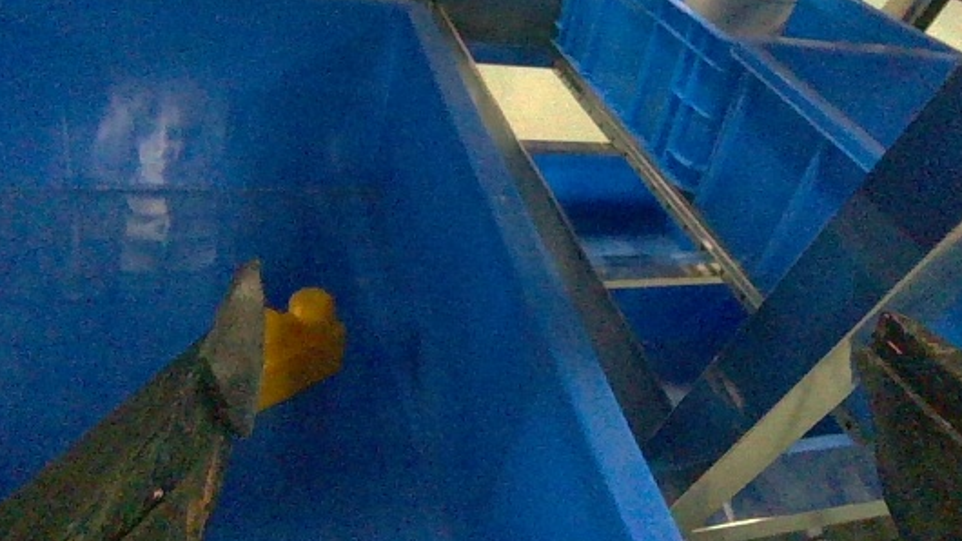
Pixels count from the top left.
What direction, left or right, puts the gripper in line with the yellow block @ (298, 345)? Should be left.
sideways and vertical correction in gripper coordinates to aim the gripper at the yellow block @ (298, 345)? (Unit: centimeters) It's 11.7 cm left and 22.5 cm down in the gripper's frame.
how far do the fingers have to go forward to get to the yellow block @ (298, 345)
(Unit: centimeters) Roughly 24.2 cm ahead of the tips.
